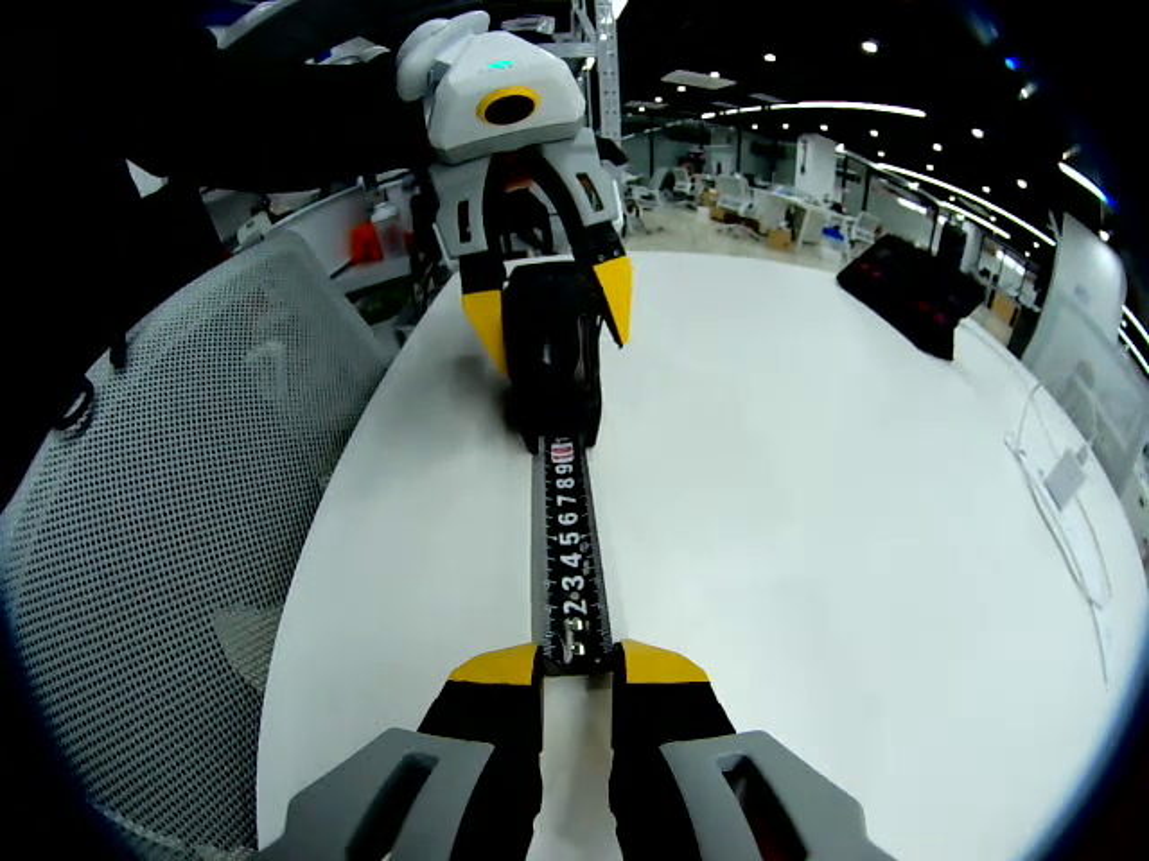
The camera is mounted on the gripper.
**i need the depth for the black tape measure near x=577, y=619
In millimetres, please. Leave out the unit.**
123

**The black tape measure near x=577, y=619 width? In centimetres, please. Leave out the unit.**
2.1

